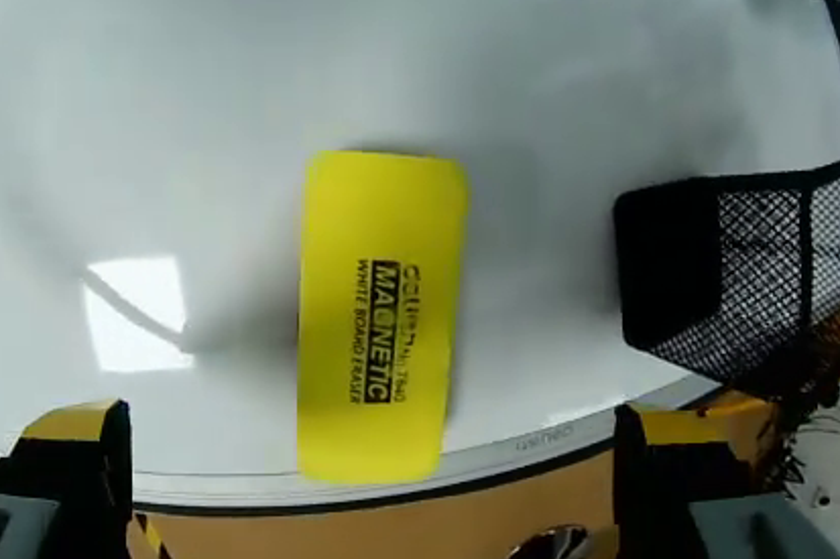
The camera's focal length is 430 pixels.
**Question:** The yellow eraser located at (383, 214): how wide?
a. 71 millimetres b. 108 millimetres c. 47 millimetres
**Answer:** c. 47 millimetres

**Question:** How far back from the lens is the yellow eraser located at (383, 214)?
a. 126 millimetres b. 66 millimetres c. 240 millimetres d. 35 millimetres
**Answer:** a. 126 millimetres

